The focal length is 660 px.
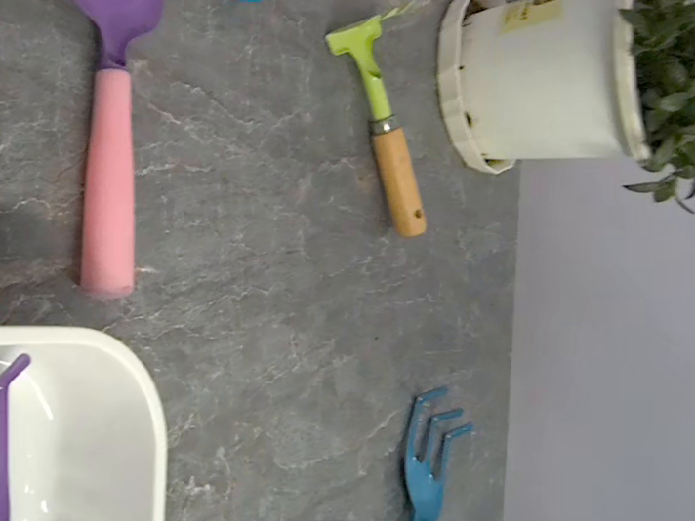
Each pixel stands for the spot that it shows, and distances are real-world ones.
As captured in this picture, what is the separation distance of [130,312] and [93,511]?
9.5 centimetres

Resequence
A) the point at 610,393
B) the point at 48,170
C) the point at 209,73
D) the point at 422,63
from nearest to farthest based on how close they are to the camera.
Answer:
the point at 48,170, the point at 209,73, the point at 422,63, the point at 610,393

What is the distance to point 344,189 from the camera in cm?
49.3

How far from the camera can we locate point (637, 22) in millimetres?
551

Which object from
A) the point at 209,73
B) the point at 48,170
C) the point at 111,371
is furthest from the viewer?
the point at 209,73

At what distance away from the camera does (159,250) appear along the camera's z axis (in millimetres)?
341

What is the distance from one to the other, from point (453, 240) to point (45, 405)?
1.436ft

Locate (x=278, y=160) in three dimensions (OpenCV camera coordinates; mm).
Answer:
(-46, -61, 426)

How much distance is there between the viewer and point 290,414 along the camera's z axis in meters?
0.44

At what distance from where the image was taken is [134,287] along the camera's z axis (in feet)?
1.07

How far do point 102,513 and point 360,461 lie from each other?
275mm

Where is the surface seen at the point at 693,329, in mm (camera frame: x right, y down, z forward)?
(308, 54, 750)

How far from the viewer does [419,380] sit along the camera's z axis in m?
0.59

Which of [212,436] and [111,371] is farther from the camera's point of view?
[212,436]

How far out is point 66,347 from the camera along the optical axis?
9.26 inches

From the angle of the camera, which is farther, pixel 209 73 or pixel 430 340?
pixel 430 340

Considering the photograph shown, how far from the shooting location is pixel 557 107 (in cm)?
58.9

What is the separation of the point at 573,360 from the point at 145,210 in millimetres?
571

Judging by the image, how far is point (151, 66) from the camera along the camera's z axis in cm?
33.2

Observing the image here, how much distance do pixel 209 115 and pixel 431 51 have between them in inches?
11.69

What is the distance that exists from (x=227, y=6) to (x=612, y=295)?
0.54 m

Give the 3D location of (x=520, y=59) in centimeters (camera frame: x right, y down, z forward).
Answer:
(13.5, -16.0, 59.5)
